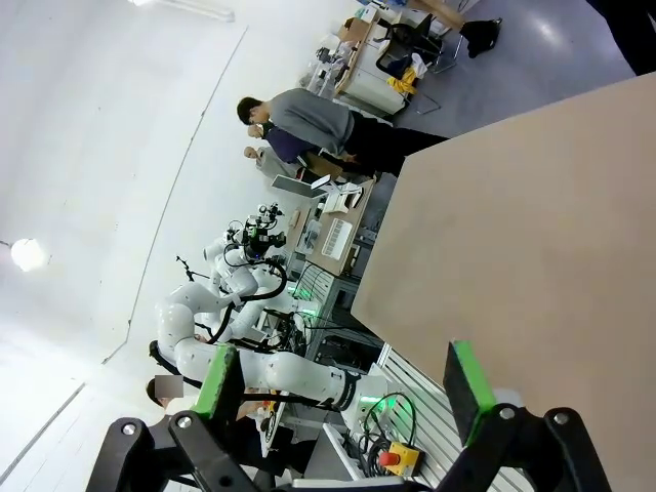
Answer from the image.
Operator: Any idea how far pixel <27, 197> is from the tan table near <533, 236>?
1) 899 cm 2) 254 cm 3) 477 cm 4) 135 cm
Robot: 3
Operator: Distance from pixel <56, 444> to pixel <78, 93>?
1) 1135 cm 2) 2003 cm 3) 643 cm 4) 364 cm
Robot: 4
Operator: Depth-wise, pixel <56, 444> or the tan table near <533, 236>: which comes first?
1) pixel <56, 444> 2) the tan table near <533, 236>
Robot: 2
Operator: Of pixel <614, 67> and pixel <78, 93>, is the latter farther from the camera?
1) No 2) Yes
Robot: 2
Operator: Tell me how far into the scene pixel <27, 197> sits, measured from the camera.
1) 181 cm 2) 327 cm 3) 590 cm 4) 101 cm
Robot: 2
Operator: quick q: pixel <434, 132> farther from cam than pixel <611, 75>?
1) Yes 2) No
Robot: 1
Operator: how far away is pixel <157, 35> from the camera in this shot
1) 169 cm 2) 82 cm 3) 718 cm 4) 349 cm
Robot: 4
